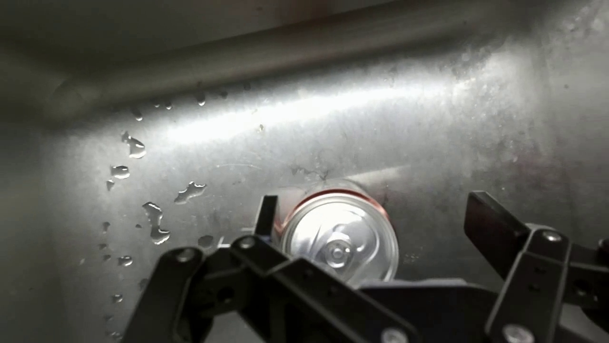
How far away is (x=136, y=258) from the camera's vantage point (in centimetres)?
24.3

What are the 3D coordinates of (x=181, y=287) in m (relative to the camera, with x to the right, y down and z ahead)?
(-0.034, 0.031, 0.095)

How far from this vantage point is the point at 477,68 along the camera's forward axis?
23.0 cm

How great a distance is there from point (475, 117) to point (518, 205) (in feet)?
0.211

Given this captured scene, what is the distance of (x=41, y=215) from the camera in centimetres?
23.1

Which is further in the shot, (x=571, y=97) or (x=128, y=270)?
(x=128, y=270)

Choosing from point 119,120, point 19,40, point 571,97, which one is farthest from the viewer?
point 119,120

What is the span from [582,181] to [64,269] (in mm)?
340

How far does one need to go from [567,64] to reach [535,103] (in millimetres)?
27

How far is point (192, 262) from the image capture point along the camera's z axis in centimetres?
10.6

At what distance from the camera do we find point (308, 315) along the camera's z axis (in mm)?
82

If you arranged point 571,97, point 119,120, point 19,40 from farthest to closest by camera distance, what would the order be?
1. point 119,120
2. point 571,97
3. point 19,40

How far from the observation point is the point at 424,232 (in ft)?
0.773

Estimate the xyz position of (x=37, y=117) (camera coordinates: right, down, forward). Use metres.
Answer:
(-0.179, -0.036, 0.232)

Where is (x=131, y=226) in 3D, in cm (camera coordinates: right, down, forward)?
(-12.2, 3.8, 24.3)

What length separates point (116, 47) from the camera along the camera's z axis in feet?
0.684

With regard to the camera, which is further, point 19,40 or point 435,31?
point 435,31

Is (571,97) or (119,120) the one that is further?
(119,120)

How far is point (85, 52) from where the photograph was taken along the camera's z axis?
20.7cm

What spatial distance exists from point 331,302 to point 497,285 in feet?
0.653

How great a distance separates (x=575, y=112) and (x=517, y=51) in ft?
0.167

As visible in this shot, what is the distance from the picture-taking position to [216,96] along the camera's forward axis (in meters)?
0.239

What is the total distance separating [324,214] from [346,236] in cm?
1.6
